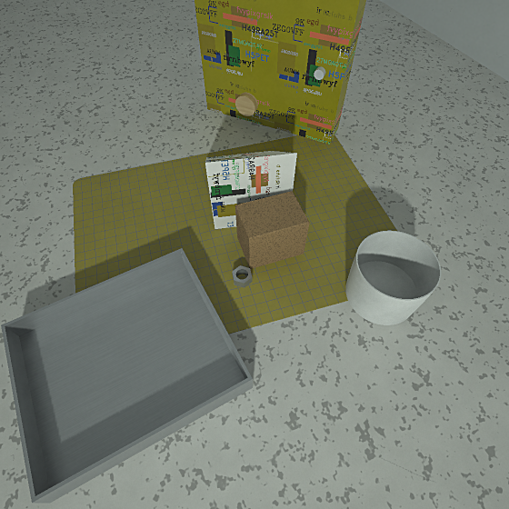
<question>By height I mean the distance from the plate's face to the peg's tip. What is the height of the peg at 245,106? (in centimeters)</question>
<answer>1.0</answer>
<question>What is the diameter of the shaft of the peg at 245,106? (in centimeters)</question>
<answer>3.1</answer>
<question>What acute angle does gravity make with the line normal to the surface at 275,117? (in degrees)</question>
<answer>90</answer>
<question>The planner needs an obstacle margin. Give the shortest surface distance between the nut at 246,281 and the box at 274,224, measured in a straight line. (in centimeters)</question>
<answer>0.4</answer>
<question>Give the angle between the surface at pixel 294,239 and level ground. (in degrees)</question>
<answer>90</answer>
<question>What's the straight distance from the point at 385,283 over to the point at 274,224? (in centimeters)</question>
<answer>13.2</answer>
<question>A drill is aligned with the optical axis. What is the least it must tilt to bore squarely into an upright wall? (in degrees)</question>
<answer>56</answer>
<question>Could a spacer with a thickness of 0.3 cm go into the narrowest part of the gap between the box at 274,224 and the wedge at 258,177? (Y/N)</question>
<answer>Y</answer>
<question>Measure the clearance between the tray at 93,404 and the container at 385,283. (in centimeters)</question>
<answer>12.5</answer>
